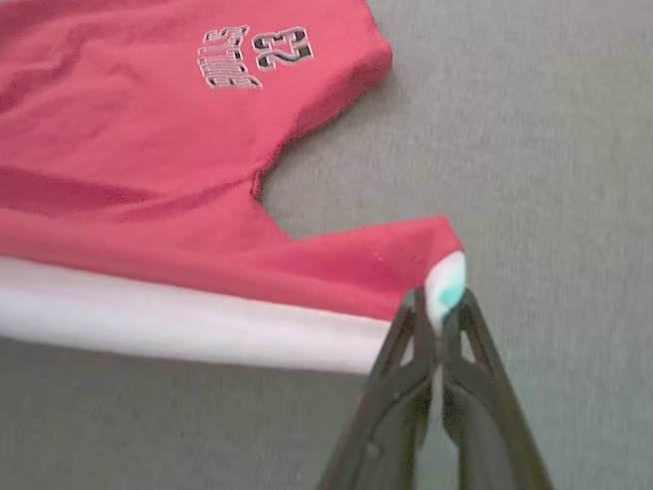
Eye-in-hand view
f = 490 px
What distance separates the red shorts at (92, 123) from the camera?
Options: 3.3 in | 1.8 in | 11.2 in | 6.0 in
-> 11.2 in
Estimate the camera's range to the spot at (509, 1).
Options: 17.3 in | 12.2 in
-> 12.2 in
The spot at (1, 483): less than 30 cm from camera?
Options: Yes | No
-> Yes
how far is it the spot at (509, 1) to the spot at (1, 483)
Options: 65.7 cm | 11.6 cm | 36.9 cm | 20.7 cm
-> 36.9 cm
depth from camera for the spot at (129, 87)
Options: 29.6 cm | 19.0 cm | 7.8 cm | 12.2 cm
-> 29.6 cm
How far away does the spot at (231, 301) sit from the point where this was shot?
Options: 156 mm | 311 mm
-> 156 mm
